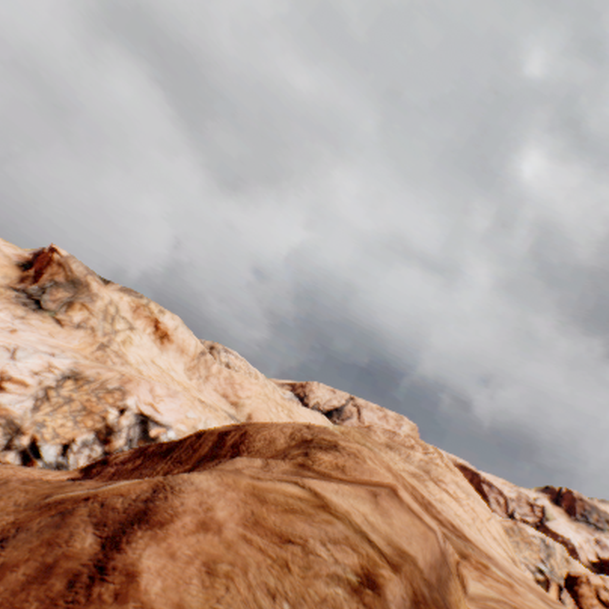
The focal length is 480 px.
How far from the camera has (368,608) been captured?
5.16 m

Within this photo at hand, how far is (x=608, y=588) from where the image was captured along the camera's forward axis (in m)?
49.0

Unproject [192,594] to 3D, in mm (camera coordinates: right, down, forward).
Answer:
(-923, 2354, 4039)

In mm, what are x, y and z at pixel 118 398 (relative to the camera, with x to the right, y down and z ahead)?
(-9334, 4669, 24066)

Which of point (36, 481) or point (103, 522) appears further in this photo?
point (36, 481)

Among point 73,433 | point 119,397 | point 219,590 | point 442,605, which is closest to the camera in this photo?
point 219,590

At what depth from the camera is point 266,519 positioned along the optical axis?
5.93 m

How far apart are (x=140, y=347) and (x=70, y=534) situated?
1298 inches

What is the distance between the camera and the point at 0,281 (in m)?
34.2

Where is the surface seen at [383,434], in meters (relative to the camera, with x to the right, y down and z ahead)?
(2.57, 4.25, 16.22)

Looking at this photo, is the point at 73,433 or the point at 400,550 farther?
the point at 73,433

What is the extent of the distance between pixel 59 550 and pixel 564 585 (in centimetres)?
5848

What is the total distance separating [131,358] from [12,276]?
11592 mm

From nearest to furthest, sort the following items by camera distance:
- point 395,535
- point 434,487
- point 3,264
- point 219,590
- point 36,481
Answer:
point 219,590, point 395,535, point 36,481, point 434,487, point 3,264

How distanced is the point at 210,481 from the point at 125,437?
18698 millimetres

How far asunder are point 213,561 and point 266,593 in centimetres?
56

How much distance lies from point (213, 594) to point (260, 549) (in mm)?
1207

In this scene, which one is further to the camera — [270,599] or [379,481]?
[379,481]

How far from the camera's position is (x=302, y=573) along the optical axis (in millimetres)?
5223

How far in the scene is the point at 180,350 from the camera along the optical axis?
3993cm

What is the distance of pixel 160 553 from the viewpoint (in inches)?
182

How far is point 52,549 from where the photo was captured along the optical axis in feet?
15.7

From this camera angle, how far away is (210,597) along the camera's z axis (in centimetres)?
401
